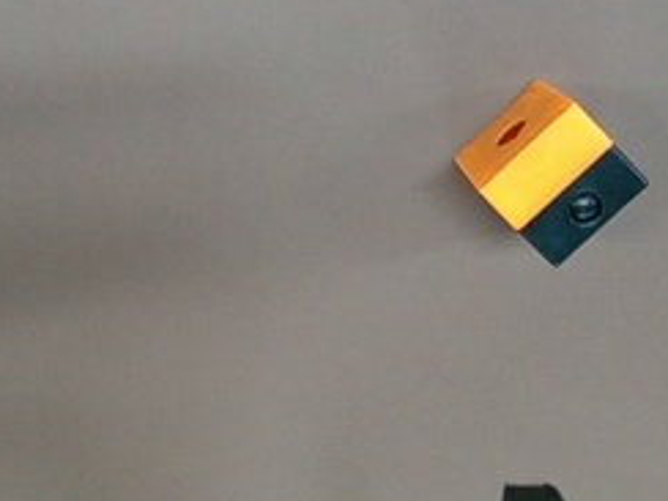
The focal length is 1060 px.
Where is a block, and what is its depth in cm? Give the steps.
Pixel: (543, 165)
Opposite edges: (500, 118), (601, 225)
Span in the image = √((601 - 500)² + (225 - 118)²) = 147 px
True span ≈ 8.5 cm
Depth = focal length × true span / span in the image = 1060 × 8.5 / 147 = 61.3 cm
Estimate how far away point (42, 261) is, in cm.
66.4
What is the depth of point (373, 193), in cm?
65.7
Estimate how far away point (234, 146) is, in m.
0.650
